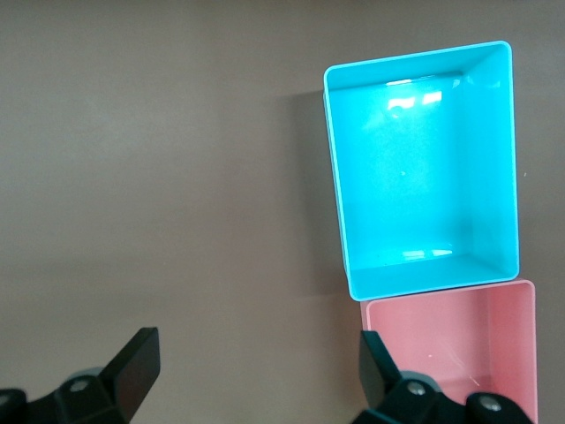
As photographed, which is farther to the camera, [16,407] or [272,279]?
[272,279]

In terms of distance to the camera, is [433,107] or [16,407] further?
[433,107]

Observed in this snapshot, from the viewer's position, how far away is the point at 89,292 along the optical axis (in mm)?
591

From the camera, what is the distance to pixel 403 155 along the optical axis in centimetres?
55.1

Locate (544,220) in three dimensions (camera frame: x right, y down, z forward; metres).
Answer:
(0.434, 0.012, 0.565)

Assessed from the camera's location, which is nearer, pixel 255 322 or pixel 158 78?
pixel 158 78

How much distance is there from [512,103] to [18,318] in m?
0.847

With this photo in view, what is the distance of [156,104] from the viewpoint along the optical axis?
0.540 m

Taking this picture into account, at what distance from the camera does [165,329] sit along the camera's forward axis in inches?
23.68

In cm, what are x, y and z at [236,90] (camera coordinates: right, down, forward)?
(-7.6, -19.3, 53.6)

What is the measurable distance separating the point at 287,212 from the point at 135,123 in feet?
0.929

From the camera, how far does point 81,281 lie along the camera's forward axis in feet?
1.929

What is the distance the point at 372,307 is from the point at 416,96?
35.5 centimetres

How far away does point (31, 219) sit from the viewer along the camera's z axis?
57.1 centimetres

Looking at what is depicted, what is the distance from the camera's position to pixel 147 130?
1.793 ft

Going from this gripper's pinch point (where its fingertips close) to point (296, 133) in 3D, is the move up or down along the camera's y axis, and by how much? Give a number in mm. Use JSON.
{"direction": "up", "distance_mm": 187}

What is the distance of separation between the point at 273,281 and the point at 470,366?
15.21 inches

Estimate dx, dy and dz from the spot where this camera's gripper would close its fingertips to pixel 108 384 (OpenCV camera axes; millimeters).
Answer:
(-48, -3, -51)

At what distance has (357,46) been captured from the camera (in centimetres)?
52.4

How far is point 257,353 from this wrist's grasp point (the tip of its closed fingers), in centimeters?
48.5

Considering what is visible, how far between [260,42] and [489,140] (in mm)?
369

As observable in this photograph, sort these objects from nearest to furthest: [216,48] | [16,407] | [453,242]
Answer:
1. [16,407]
2. [216,48]
3. [453,242]

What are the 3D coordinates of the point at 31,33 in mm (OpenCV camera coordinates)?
(-391, -278, 524)

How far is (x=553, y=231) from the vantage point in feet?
1.865

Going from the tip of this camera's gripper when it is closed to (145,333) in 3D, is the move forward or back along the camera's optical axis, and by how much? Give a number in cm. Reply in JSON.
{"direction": "back", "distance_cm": 2.3}

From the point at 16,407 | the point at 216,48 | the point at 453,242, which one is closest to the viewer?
the point at 16,407

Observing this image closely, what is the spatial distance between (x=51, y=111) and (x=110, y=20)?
0.564 ft
